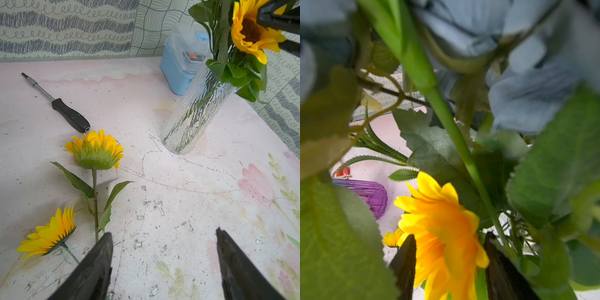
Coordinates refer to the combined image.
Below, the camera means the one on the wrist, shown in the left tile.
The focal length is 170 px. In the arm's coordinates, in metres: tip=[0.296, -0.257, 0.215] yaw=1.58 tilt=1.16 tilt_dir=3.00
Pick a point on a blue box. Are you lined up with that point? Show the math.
Blue box: pixel (178, 67)
Spot straight below the gripper: (120, 270)
Offset right in the picture ≈ 0.078 m
Offset up in the picture ≈ 0.421 m
Picture right, in the arm's axes = (cos(yaw), sin(yaw)) = (cos(1.58), sin(1.58)) = (-0.009, 1.000)
Picture up, in the arm's axes = (-sin(yaw), cos(yaw)) = (-1.000, -0.009)
Move = offset right × picture right + offset up × picture up = 0.078 × (-0.009, 1.000) + 0.421 × (-1.000, -0.009) = (-0.422, 0.074) m
Goal = tip + move = (0.296, -0.257) + (-0.422, 0.074) = (-0.126, -0.183) m
Distance to move = √((-0.422)² + 0.074²) = 0.428 m
Lined up (within 0.02 m)? 0.428 ≥ 0.02, so no
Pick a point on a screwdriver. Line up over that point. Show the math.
Screwdriver: pixel (70, 115)
Spot straight below the gripper: (120, 270)
Offset right in the picture ≈ -0.135 m
Offset up in the picture ≈ 0.225 m
Picture right, in the arm's axes = (cos(yaw), sin(yaw)) = (cos(1.58), sin(1.58)) = (-0.009, 1.000)
Picture up, in the arm's axes = (-sin(yaw), cos(yaw)) = (-1.000, -0.009)
Move = offset right × picture right + offset up × picture up = -0.135 × (-0.009, 1.000) + 0.225 × (-1.000, -0.009) = (-0.224, -0.137) m
Goal = tip + move = (0.296, -0.257) + (-0.224, -0.137) = (0.072, -0.394) m
Distance to move = √((-0.224)² + (-0.137)²) = 0.263 m
Lined up before moving (within 0.02 m)? 0.263 ≥ 0.02, so no
